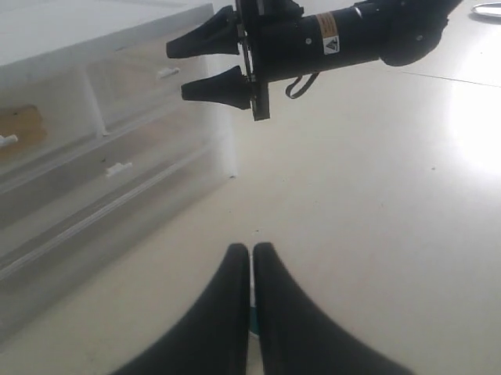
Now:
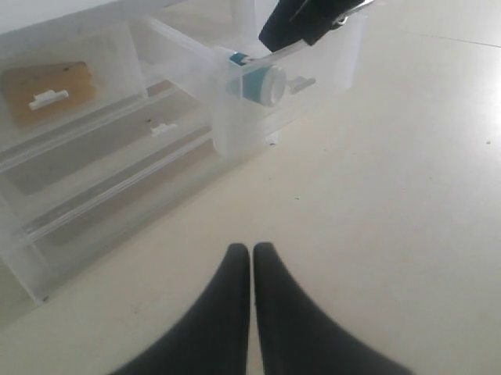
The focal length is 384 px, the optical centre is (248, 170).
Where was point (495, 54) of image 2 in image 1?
[439, 84]
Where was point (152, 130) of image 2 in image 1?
[107, 169]
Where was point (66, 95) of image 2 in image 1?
[16, 140]
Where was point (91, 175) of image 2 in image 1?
[44, 218]
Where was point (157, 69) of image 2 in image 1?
[111, 109]
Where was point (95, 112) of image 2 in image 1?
[46, 155]
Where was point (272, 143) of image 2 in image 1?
[231, 176]
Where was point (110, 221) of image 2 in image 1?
[65, 264]
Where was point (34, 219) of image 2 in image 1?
out of view
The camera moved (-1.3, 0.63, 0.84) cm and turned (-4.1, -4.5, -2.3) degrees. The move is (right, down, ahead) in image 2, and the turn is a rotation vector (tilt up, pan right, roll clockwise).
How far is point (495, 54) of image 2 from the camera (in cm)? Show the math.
Match in image 1: (439, 84)
Lens distortion: small
Corrected for the turn = (439, 84) rotated by (4.1, 4.5, 2.3) degrees = (486, 59)
Disparity in x = 486 - 495 = -9 px, too small to triangulate
Depth ~ 70.5 cm
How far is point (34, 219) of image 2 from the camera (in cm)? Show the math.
Match in image 1: out of view, so can't triangulate
Depth ~ 34.8 cm
